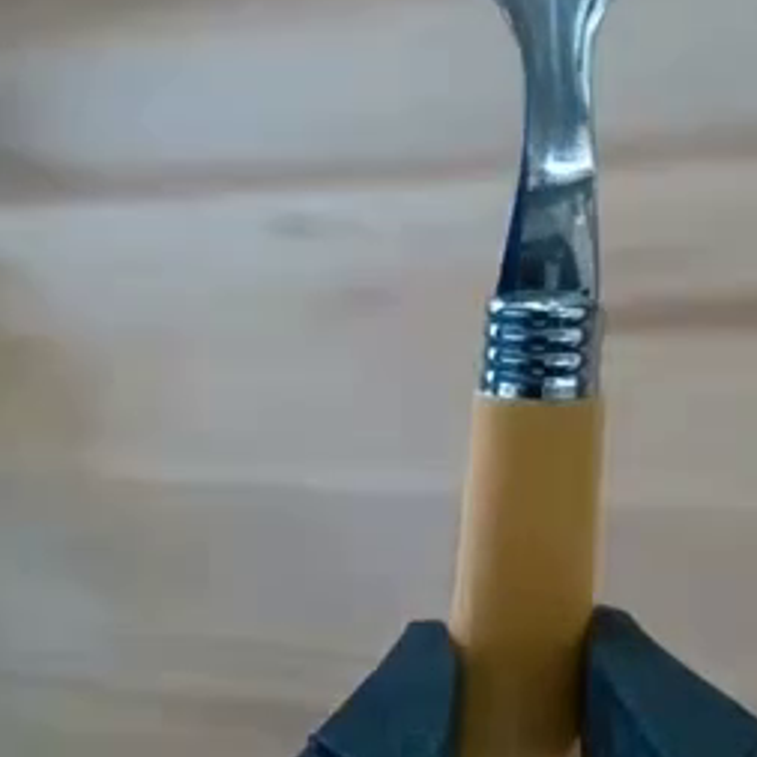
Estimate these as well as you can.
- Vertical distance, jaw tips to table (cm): 14.7
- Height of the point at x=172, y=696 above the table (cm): 0.0
